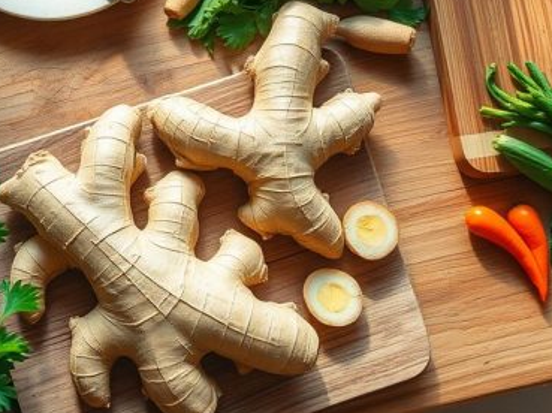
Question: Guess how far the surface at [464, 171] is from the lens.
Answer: Around 102 cm

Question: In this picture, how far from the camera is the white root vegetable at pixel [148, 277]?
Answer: Around 94 cm

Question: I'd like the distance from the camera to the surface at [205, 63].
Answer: Around 103 cm

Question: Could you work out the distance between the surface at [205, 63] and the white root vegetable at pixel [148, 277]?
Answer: Around 20 cm

